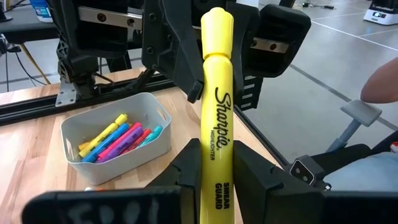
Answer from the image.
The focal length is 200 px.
> I want to know how far the yellow Sharpie highlighter @ <217, 112> is from pixel <112, 135>. Answer in millimeters. Leave out the unit.
401
> I want to know how far pixel <338, 119> is from pixel <2, 160>. Answer in millimeters. Leave out the unit.
2148
> I want to know how far pixel <245, 26> is from pixel <350, 36>. Answer in millimeters. Leave out the unit.
4295
> I want to know how far pixel <320, 40> is from pixel <235, 61>. Answer in millimeters. Leave out the unit.
3850
> From this vantage point, how far off is the yellow Sharpie highlighter @ <217, 112>, in millimeters? Leave out the unit.
97
> Could you check which is nearer to the camera, pixel <235, 61> or pixel <320, 40>?
pixel <235, 61>
